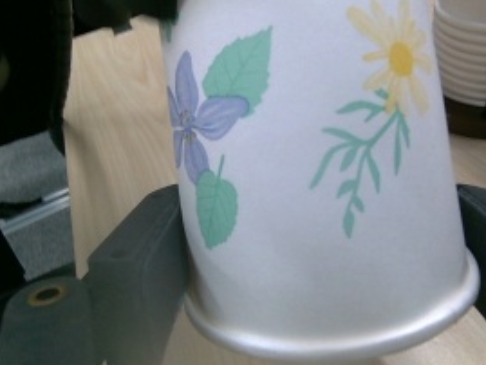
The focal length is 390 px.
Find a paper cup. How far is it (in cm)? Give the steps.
Pixel: (335, 273)
Edge pixels: (180, 171), (446, 147)
Apparent size = √((446 - 180)² + (171 - 147)²) = 267 px
True size ≈ 4.5 cm
Depth = focal length × true size / apparent size = 390 × 4.5 / 267 = 6.6 cm
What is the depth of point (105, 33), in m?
0.423
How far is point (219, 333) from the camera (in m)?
0.068
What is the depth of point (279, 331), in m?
0.064
